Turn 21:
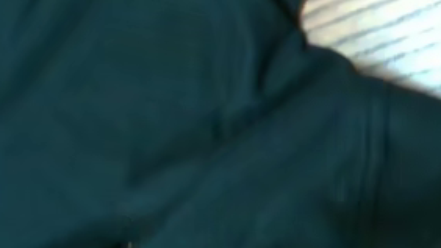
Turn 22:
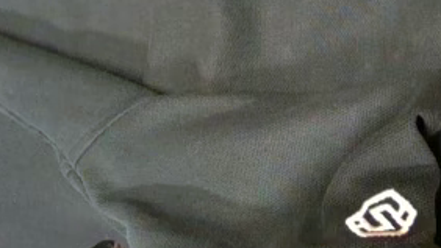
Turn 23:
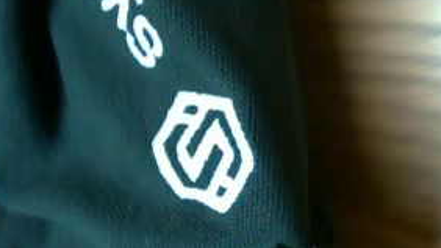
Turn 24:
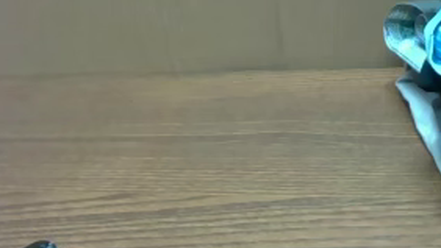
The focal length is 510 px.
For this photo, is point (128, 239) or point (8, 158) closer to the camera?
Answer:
point (128, 239)
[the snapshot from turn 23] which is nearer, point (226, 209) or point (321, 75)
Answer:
point (226, 209)
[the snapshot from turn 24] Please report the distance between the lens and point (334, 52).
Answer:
approx. 61.7 centimetres
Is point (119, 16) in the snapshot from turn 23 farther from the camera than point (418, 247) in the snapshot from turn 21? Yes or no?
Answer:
no
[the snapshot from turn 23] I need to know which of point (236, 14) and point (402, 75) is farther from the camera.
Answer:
point (402, 75)
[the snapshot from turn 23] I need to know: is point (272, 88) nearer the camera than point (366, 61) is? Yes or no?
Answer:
yes
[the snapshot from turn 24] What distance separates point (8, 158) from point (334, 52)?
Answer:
approx. 37.7 centimetres
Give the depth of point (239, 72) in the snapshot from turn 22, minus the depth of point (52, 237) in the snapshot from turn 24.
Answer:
-20.7 centimetres
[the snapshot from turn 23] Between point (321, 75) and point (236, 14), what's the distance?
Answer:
approx. 5.0 centimetres
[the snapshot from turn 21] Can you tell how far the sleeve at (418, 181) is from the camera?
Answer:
approx. 24.4 centimetres
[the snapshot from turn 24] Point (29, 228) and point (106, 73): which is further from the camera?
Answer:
point (106, 73)
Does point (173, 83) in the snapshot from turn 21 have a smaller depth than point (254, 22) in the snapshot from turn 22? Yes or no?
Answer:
no
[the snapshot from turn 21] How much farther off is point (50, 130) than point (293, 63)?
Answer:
approx. 9.2 centimetres
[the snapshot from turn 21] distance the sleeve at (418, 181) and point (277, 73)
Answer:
approx. 9.4 centimetres
